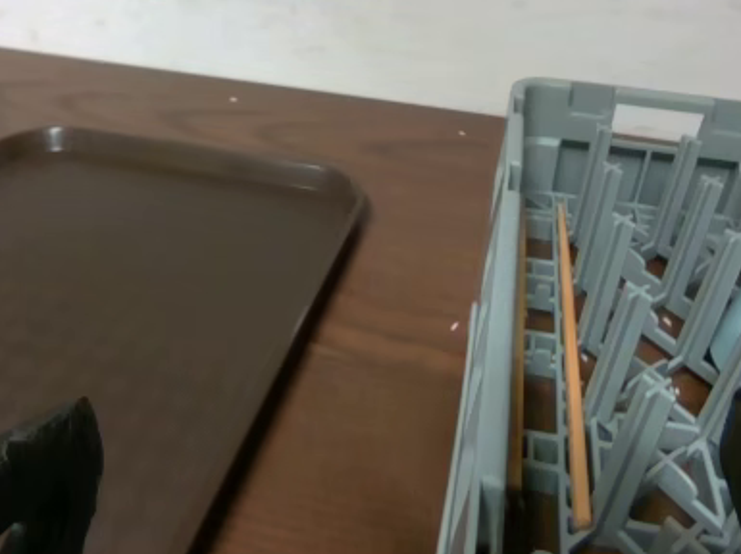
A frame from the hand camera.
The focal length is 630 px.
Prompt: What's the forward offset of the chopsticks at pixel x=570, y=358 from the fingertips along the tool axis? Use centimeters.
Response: Around 18.8 centimeters to go.

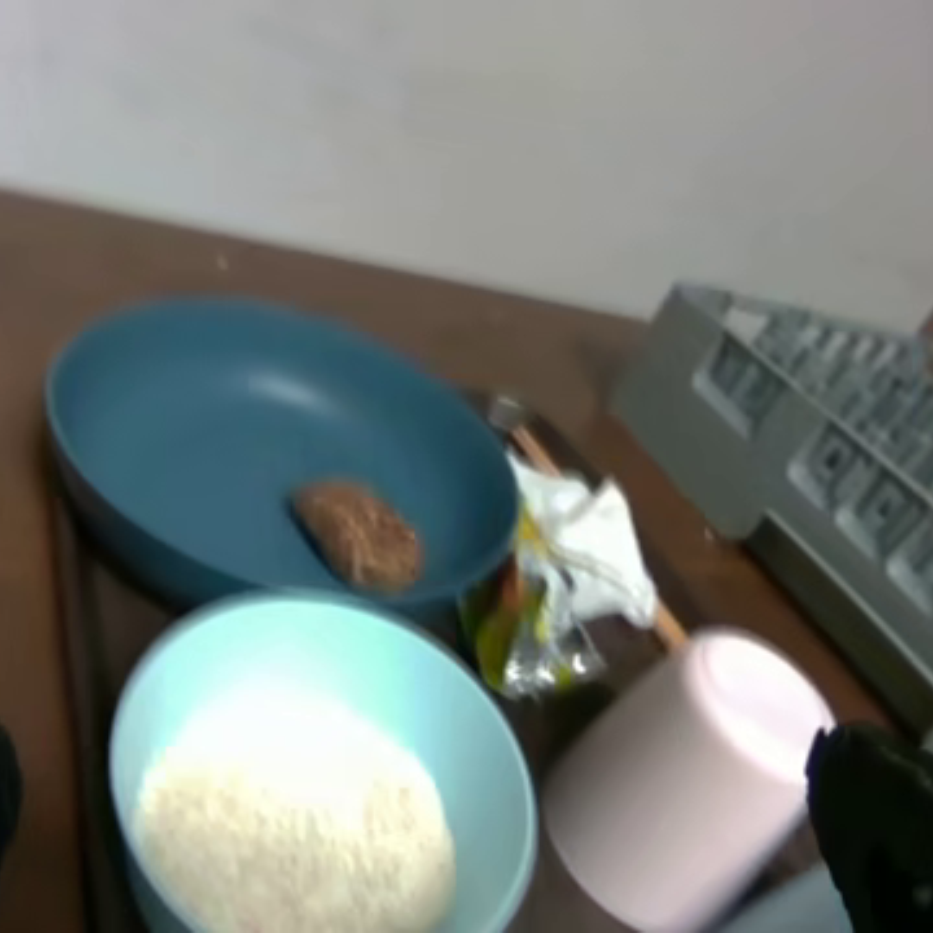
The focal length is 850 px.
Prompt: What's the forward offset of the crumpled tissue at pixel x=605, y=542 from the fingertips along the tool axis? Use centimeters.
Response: Around 28.4 centimeters to go.

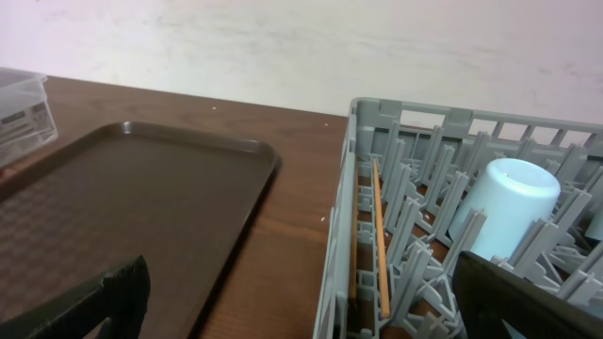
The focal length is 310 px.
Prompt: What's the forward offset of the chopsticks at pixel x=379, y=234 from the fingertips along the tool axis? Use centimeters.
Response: Around 18.8 centimeters to go.

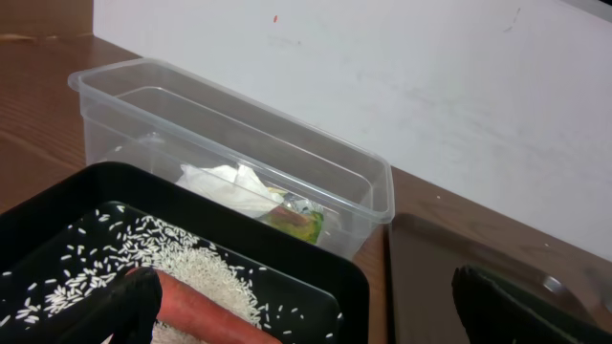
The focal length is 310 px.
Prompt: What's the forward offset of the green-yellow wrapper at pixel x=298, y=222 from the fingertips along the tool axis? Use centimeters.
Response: Around 18.9 centimeters to go.

